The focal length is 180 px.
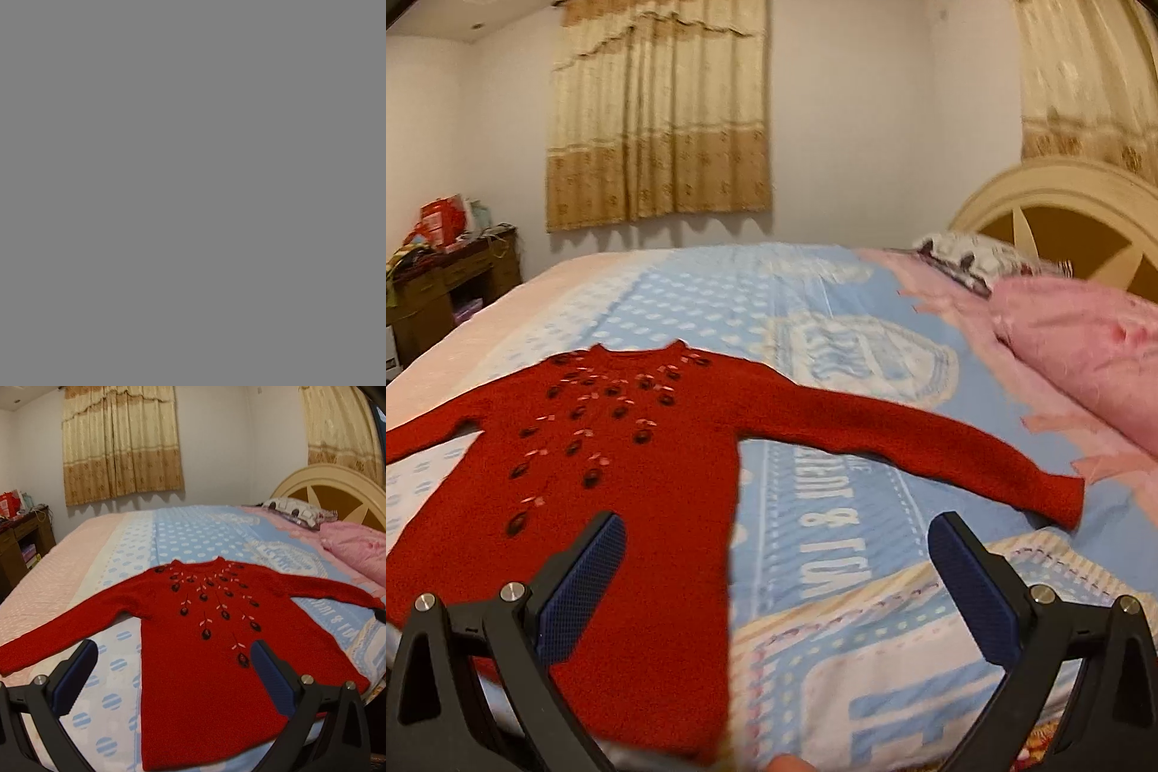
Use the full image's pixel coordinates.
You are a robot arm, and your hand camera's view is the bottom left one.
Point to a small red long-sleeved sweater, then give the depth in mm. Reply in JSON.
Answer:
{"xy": [208, 639], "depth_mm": 306}

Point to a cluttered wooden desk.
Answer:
[8, 541]

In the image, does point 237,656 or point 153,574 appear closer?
point 237,656

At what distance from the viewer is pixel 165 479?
185.9cm

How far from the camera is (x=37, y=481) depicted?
1.48m

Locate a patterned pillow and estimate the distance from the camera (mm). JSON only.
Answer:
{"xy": [294, 511], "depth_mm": 1057}

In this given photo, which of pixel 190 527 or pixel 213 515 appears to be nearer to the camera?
pixel 190 527

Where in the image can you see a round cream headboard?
(336,487)

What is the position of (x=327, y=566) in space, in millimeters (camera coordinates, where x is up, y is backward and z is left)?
(58, -570, -525)

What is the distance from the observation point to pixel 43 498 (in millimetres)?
1620

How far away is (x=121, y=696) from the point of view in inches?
8.26

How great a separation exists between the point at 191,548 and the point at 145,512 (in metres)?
0.78

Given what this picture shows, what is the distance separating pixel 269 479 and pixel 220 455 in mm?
657

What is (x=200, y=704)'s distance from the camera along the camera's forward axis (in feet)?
0.66

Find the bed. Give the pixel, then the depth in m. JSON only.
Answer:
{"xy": [178, 535], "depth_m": 0.791}

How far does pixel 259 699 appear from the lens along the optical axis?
198 mm

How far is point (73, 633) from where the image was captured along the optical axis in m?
0.30

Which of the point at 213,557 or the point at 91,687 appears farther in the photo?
the point at 213,557

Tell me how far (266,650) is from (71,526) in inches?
100.52

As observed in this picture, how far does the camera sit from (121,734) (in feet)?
0.52

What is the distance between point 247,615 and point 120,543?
59.7 centimetres

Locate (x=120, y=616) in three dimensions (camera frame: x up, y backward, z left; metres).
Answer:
(-0.080, -0.365, 0.156)
